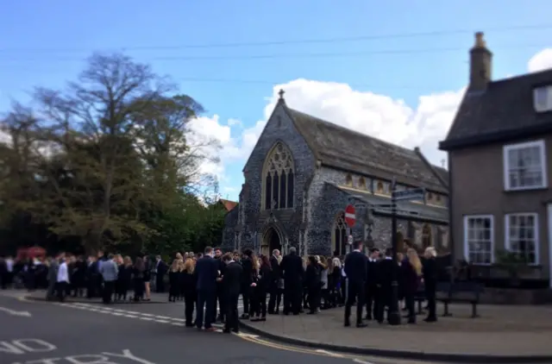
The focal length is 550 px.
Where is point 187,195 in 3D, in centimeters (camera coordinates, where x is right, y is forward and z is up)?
(-645, 4003, -98)

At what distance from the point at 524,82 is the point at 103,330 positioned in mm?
18265

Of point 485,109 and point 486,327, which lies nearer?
point 486,327

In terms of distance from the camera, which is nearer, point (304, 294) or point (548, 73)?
point (304, 294)

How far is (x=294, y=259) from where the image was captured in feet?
50.3

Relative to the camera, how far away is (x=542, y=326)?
1194 cm

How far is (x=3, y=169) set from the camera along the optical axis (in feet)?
104

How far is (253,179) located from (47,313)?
88.8 ft

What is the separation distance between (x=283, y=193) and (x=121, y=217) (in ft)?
40.0

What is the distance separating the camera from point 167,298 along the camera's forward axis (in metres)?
22.6

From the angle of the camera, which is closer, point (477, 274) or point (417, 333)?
point (417, 333)

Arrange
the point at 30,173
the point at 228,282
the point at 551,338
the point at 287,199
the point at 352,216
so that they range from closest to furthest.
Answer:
the point at 551,338 → the point at 228,282 → the point at 352,216 → the point at 30,173 → the point at 287,199

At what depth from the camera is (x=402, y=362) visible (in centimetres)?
859

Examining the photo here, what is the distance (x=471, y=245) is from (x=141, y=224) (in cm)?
2077

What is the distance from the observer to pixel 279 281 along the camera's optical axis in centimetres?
1634

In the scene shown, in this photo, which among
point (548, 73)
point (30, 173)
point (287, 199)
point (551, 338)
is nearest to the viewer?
point (551, 338)

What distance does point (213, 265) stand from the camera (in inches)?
502

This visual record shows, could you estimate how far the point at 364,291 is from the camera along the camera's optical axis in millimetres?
12867

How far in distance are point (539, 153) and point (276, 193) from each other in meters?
23.6

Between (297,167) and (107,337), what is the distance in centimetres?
2932

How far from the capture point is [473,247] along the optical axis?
68.6 ft

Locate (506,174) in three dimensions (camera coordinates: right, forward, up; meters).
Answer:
(8.46, 20.11, 0.27)

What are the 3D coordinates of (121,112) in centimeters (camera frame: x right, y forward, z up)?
(-953, 3378, 428)
